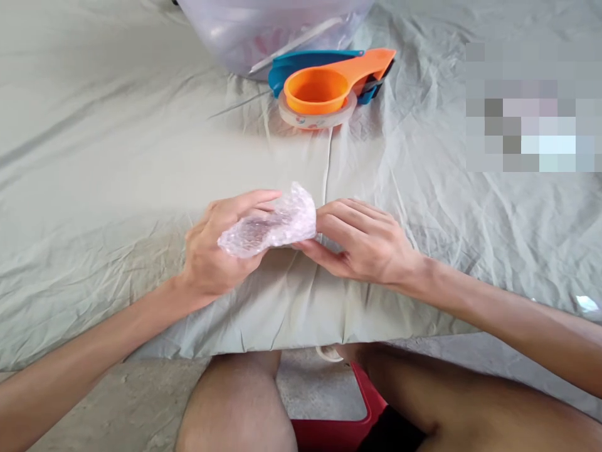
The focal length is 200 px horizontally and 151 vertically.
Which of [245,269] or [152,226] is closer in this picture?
[245,269]

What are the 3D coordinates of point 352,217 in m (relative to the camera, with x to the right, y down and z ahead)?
(0.038, -0.009, 0.159)

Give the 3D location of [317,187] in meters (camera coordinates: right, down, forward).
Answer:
(0.021, -0.067, 0.270)

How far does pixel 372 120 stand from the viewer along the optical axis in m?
0.308

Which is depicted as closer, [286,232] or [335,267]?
[286,232]

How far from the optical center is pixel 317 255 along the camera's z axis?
0.167 metres

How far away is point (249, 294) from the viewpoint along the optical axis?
0.219 meters

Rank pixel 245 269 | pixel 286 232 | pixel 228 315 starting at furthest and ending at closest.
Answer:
pixel 228 315
pixel 245 269
pixel 286 232

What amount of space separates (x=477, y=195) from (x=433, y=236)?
0.097 m

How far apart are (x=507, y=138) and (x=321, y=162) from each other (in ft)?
0.892

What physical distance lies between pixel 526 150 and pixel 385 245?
1.075 ft

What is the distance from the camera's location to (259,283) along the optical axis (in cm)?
22.4

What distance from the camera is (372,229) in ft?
0.519

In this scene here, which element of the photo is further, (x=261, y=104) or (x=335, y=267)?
(x=261, y=104)

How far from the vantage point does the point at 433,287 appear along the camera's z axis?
200 millimetres

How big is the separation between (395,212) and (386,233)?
0.425 ft

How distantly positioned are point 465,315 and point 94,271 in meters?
0.396

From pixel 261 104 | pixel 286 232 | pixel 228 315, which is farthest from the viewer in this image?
pixel 261 104

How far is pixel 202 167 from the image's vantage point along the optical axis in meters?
0.256

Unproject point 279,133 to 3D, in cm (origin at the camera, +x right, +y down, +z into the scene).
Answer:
(-3.2, -17.7, 28.6)

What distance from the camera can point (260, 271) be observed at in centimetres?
22.9

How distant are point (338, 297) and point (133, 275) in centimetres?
24.7

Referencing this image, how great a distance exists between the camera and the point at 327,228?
0.509ft
